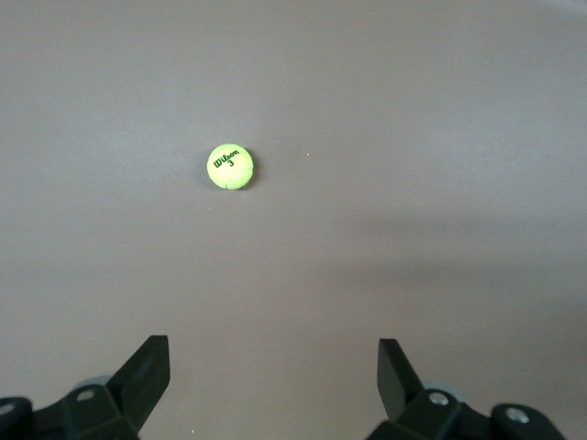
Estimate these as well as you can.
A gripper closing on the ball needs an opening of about 2.7 inches.
